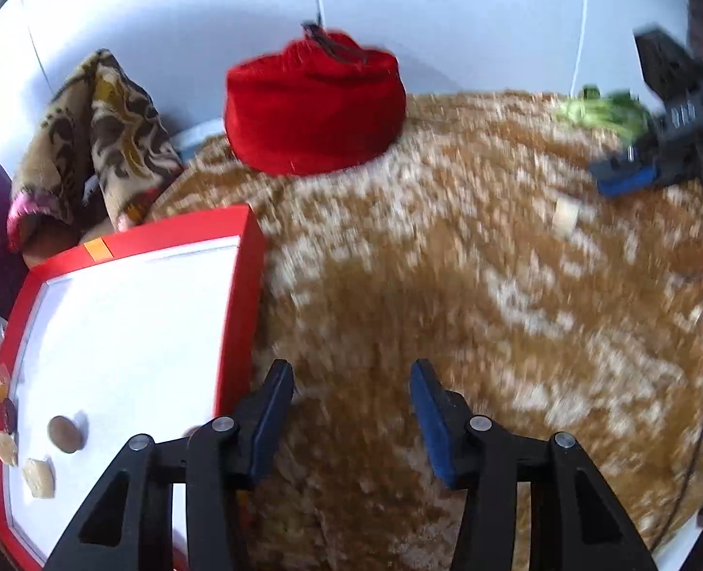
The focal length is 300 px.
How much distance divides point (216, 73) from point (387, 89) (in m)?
0.225

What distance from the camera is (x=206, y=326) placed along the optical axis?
0.461ft

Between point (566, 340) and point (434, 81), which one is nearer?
point (566, 340)

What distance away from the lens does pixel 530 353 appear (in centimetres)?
12.8

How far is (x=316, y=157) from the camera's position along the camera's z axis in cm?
21.0

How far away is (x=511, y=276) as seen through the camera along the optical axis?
0.156m

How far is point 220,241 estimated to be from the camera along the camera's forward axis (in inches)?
6.79

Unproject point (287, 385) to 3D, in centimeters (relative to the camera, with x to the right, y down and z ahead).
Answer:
(-2.4, 3.7, 10.3)

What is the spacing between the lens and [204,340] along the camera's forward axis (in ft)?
0.447

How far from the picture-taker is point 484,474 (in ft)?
0.179

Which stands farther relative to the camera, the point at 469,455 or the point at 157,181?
the point at 157,181

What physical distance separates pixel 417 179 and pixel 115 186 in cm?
23.1

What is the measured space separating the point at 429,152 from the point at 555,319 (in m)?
0.164

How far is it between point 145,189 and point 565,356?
0.310m

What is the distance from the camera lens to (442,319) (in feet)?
0.475

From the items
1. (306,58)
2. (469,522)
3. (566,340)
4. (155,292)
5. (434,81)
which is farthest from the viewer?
(434,81)

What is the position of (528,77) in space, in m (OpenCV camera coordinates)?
(0.263, -0.311, 0.301)

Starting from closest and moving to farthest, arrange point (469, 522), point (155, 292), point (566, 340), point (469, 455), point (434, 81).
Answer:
point (469, 522), point (469, 455), point (566, 340), point (155, 292), point (434, 81)

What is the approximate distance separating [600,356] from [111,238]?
326mm

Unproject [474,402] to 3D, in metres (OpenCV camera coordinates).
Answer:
(0.056, 0.053, 0.118)

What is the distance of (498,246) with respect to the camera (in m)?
0.169

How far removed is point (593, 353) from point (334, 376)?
0.468 ft

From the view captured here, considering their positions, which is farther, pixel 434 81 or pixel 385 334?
pixel 434 81
